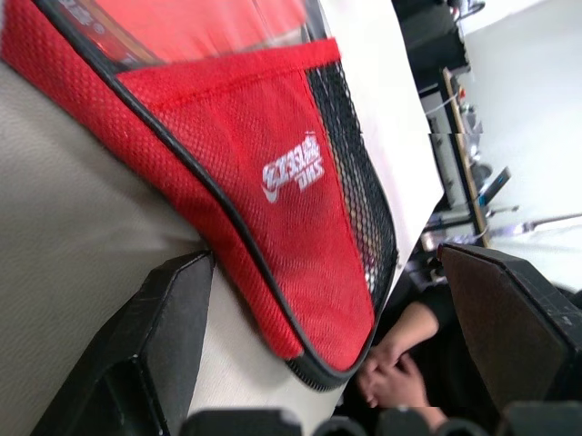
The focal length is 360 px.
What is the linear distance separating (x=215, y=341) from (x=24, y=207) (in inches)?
2.26

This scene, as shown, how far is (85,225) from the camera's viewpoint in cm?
8.2

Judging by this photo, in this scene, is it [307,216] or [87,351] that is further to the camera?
[307,216]

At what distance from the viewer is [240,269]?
9.9 cm

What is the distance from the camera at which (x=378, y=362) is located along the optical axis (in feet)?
2.309

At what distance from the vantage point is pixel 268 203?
0.108 meters

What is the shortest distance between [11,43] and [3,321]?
0.054 meters

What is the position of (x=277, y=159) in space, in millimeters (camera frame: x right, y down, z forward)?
(-5, -20, 117)

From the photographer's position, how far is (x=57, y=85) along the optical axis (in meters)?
0.073

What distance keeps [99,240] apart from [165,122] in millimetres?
32

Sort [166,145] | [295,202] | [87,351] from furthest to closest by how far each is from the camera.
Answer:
1. [295,202]
2. [166,145]
3. [87,351]

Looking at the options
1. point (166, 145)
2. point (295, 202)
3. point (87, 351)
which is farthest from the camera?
point (295, 202)

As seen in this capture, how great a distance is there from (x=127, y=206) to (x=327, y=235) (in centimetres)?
7.6

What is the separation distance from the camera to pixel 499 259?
78 millimetres

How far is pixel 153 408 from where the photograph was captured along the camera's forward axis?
0.062 metres

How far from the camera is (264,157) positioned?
0.365 ft

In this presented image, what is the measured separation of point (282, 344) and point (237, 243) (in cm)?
3.6

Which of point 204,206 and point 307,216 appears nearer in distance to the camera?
point 204,206

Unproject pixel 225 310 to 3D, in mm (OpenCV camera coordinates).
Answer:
(-20, 26, 106)

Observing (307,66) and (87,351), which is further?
(307,66)

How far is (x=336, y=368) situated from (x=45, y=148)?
4.28 inches

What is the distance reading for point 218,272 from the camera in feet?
0.347

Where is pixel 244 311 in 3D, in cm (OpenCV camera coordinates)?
(-1.5, 2.8, 11.3)
